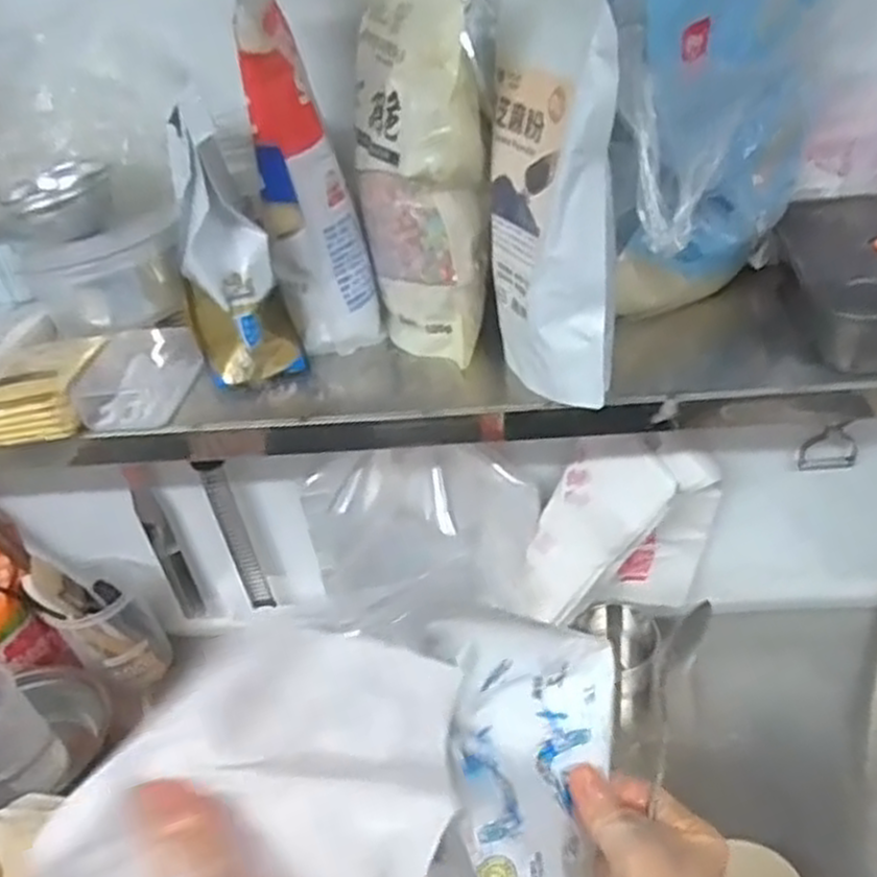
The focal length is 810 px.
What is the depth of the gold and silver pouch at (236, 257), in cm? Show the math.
Edges: (175, 105), (264, 382)
Real size ≈ 18.7 cm
Size in the image = √((264 − 175)² + (382 − 105)²) = 291 px
Distance from the camera = focal length × real size / size in the image = 810 × 18.7 / 291 = 52.1 cm
